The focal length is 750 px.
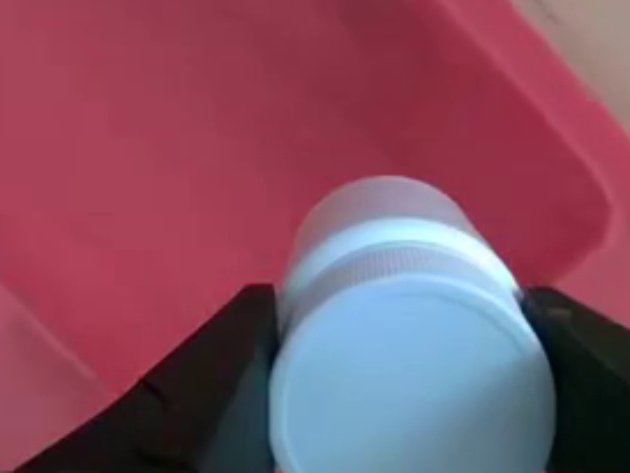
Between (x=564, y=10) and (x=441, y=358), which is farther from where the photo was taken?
(x=564, y=10)

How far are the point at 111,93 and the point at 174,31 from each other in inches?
1.13

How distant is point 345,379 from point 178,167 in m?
0.16

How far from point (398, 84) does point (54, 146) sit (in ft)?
0.37

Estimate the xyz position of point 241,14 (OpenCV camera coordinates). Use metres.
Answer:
(-0.022, -0.066, 0.218)

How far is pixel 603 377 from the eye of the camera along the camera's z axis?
77 millimetres

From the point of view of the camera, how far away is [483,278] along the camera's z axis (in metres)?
0.09

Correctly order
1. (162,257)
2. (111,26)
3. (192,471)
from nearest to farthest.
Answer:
(192,471) → (111,26) → (162,257)

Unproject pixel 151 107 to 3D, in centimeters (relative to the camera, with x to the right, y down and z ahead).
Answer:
(-5.1, -4.1, 23.1)

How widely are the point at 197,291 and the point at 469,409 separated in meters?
0.17

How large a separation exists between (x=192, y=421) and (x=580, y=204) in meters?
0.18

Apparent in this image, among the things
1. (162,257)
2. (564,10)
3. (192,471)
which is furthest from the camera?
(162,257)

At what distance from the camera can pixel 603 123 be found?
0.694 ft

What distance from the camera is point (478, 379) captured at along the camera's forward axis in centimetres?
8.9

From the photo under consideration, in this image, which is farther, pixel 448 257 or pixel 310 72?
pixel 310 72

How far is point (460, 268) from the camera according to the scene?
0.09 meters

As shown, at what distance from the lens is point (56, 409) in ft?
0.84

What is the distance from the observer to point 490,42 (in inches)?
8.23

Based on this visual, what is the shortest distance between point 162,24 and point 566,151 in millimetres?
126

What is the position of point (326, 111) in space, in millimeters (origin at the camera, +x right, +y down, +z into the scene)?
(4, -38, 223)

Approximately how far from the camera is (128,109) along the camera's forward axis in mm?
233

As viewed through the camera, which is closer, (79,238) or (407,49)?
(407,49)

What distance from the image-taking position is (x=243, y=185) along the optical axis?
0.23 m
